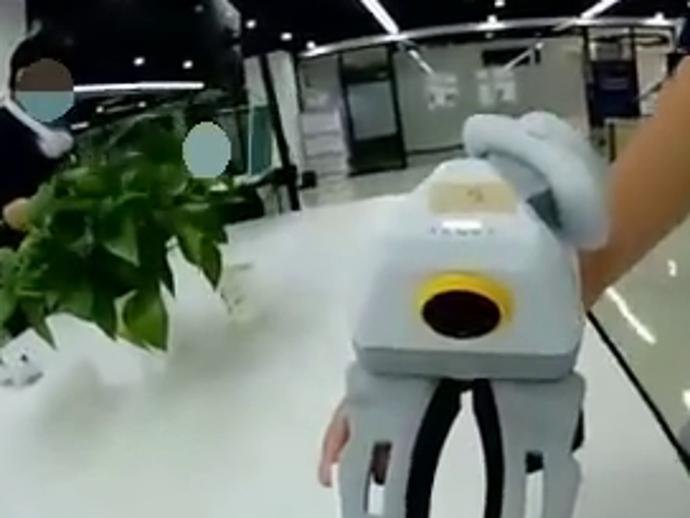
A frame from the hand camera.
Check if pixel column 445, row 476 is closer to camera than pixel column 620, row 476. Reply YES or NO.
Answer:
NO
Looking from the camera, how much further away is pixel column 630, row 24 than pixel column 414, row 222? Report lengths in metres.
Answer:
4.70 m
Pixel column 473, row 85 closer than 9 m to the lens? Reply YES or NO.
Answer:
YES
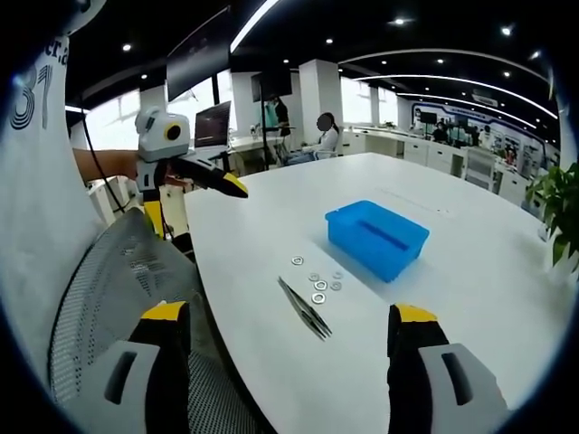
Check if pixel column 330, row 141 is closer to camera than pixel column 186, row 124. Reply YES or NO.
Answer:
NO
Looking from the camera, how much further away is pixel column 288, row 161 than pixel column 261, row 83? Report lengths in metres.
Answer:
0.66 m
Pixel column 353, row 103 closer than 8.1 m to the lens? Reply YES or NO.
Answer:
YES
